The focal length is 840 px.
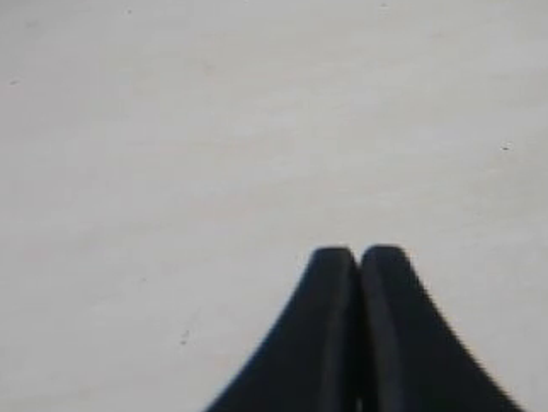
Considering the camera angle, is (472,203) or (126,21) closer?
(472,203)

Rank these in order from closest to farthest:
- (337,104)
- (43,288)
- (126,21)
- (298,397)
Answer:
1. (298,397)
2. (43,288)
3. (337,104)
4. (126,21)

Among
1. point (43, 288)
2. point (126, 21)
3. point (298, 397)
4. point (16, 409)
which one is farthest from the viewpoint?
point (126, 21)

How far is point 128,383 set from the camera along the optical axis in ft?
1.178

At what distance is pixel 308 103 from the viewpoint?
0.490 m

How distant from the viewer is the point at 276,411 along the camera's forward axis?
0.261ft

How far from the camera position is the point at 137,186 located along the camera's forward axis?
1.497ft

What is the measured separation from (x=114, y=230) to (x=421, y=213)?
0.152 metres

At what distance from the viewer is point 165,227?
1.404 feet

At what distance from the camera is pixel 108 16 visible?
62.0 centimetres

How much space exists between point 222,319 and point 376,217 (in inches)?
3.49

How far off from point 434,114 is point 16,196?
0.231 meters

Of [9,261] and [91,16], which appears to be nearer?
[9,261]

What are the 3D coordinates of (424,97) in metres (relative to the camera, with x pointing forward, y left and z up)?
(0.473, -0.086, 0.061)

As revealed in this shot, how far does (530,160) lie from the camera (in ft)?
1.366

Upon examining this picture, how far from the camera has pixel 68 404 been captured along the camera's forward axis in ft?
1.168

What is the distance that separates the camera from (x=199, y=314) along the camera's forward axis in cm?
37.9

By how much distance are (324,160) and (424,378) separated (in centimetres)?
36.5

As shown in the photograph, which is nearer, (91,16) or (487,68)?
(487,68)

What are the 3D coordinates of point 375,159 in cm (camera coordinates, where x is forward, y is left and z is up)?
(44.0, -5.3, 2.4)

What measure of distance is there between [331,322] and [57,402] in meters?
0.284

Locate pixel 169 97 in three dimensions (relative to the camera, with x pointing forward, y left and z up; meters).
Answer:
(0.519, 0.064, 0.066)

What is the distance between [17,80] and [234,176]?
19.8cm
